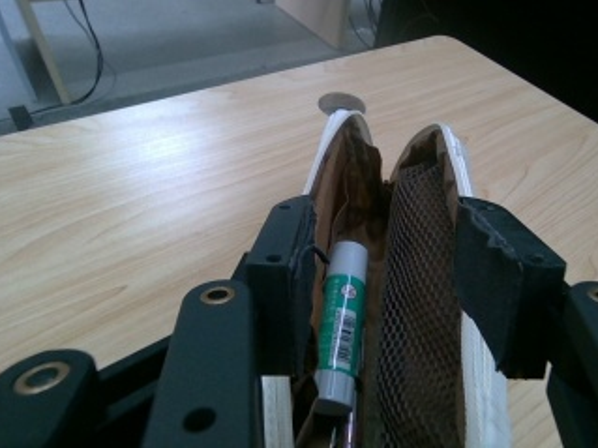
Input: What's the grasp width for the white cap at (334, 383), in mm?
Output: 16
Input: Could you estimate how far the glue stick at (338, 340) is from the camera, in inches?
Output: 8.2
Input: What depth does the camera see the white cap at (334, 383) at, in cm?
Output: 19.4
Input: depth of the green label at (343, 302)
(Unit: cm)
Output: 22.2
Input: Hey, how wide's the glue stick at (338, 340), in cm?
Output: 2.2
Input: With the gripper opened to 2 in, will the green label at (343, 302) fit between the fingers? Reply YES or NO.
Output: YES
